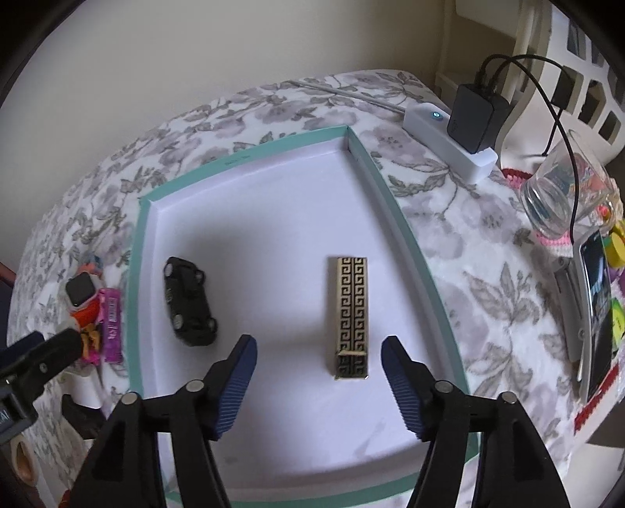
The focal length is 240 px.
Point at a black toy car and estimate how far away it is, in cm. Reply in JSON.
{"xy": [190, 303], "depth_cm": 15.8}
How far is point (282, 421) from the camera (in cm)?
14.2
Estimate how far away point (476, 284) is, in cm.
16.3
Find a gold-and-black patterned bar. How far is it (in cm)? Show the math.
Position in the image: (352, 313)
Edges: (351, 256), (351, 378)
Size in pixels = 378 - 256 = 122 px
Physical size ≈ 8.0 cm
Depth = focal length × physical size / size in pixels = 240 × 8.0 / 122 = 15.7 cm
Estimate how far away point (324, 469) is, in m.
0.12
